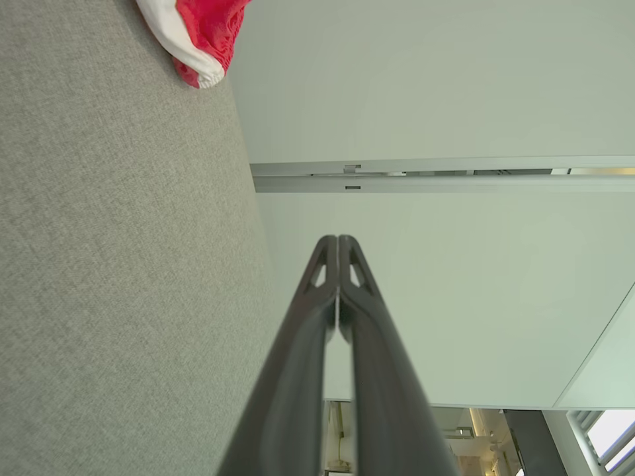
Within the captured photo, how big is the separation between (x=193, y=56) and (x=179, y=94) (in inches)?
1.50

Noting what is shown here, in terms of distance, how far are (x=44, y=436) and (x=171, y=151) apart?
181mm

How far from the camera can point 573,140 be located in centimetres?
59.7

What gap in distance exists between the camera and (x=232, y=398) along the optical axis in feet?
1.099

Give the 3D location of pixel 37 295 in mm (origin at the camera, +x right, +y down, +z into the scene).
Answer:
(-126, 26, 145)

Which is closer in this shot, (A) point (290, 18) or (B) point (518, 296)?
(A) point (290, 18)

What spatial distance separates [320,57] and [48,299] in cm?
57.4

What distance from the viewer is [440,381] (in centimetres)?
111.6

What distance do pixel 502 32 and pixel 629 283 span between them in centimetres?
72.8

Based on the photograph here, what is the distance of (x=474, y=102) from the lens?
58.3cm

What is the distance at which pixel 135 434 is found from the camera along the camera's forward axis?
0.670 ft

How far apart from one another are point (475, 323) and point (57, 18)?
1037 millimetres

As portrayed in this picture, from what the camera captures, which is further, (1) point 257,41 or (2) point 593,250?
(2) point 593,250

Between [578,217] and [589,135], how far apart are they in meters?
0.192

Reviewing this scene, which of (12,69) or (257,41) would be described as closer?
(12,69)

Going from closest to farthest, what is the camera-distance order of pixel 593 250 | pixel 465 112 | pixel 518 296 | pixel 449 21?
pixel 449 21 < pixel 465 112 < pixel 593 250 < pixel 518 296

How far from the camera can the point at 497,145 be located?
0.624m

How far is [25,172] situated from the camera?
5.46 inches

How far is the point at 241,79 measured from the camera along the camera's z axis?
0.617 m

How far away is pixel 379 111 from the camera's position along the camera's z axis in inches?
24.33

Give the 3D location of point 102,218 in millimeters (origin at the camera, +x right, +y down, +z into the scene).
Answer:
(-118, -11, 178)

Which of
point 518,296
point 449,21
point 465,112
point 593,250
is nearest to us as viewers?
point 449,21

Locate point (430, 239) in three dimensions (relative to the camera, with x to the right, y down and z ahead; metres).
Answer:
(0.276, 0.003, 0.777)
